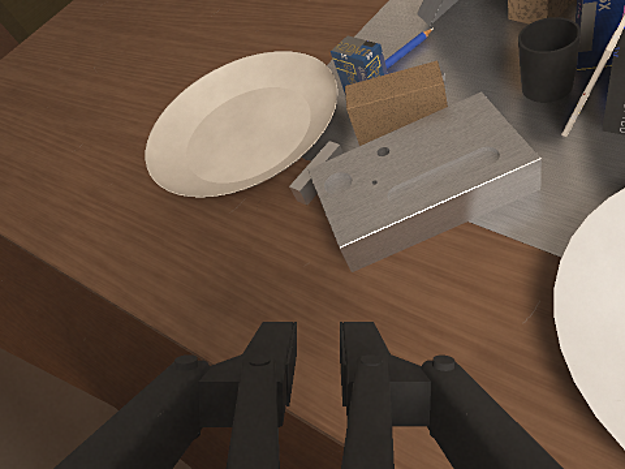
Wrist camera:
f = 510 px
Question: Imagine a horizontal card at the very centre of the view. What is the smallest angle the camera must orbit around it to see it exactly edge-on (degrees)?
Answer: 49

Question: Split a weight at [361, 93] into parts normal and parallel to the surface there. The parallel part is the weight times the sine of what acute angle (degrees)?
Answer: 0

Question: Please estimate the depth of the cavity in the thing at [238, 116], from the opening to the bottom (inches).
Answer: 0.8

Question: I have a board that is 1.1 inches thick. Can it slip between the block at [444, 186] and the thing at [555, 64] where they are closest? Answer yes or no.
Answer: Yes

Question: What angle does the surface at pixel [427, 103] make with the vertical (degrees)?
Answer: 0

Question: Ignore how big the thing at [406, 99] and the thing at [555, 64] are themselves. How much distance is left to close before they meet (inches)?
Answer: 2.7

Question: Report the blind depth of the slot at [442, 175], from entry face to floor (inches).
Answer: 0.2

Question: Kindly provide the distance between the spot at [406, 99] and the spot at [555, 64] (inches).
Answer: 4.9

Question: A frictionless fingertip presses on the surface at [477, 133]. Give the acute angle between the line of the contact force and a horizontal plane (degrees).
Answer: 90

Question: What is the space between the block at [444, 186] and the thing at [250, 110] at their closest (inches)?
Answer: 1.2

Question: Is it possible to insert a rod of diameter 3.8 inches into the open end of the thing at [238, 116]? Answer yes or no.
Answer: Yes

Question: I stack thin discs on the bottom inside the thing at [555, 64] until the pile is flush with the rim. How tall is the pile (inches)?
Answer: 1.9

